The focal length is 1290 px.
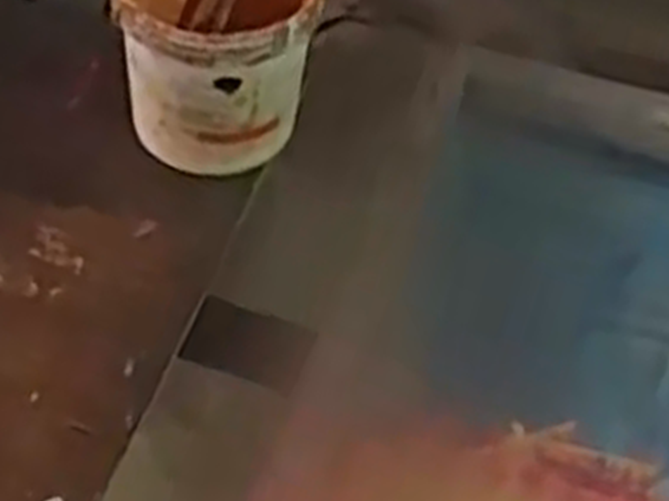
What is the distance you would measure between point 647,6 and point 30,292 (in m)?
0.635

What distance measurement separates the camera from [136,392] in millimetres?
746

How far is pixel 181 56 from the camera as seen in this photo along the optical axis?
30.42 inches

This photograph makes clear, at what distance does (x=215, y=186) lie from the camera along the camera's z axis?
859mm

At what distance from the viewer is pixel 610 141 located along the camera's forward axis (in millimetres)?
892

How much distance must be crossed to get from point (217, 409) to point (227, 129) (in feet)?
2.060

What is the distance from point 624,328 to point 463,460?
0.497 ft

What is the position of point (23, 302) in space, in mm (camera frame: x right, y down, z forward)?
(-191, 32, 783)

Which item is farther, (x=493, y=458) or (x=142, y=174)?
(x=142, y=174)

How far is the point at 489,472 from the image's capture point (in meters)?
0.731

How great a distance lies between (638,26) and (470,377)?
1.673ft

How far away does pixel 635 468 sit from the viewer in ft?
2.462

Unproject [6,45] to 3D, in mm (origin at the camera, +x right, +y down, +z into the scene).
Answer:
(-243, -151, 947)

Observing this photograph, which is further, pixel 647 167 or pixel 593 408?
pixel 647 167

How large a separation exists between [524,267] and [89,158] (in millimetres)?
296

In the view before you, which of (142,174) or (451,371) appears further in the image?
(142,174)

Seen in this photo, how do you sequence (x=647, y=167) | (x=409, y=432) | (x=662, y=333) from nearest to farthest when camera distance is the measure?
1. (x=409, y=432)
2. (x=662, y=333)
3. (x=647, y=167)

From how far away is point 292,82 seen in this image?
84.3 cm

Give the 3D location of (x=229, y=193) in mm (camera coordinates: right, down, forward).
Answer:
(-70, -38, 857)

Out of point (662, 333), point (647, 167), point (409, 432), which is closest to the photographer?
point (409, 432)

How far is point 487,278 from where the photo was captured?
2.684ft

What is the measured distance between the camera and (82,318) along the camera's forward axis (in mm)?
778

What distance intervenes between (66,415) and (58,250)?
12.7 cm
